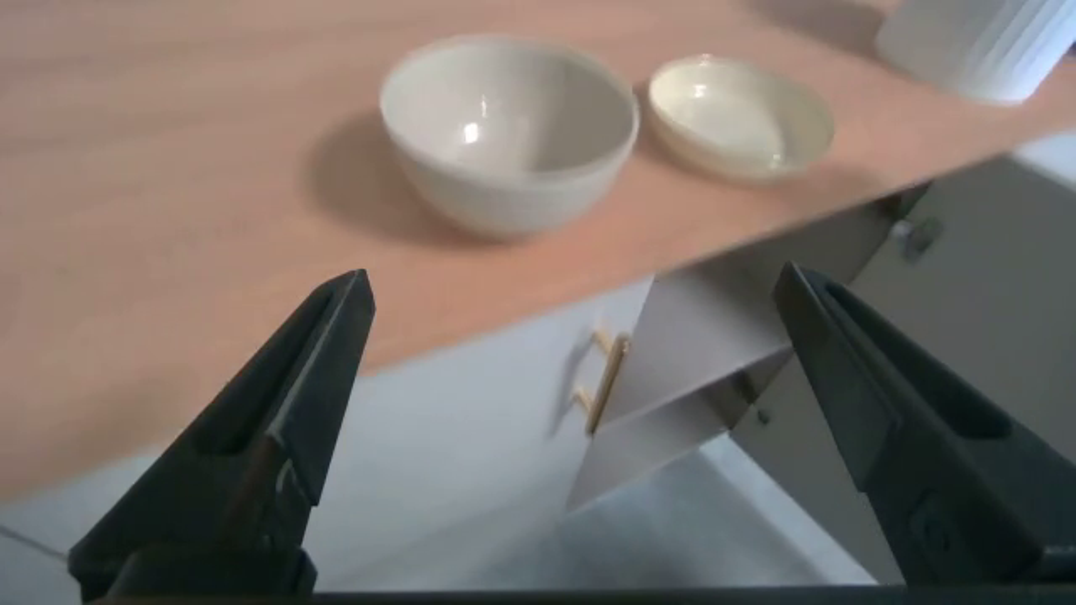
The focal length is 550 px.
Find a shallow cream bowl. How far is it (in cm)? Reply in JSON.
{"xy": [738, 115], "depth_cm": 46.3}
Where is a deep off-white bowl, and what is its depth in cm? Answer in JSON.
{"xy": [510, 128], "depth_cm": 37.0}
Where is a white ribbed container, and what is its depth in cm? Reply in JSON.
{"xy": [986, 39], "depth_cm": 53.5}
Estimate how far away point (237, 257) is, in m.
0.301
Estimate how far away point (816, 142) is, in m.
0.427
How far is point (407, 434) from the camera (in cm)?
39.2
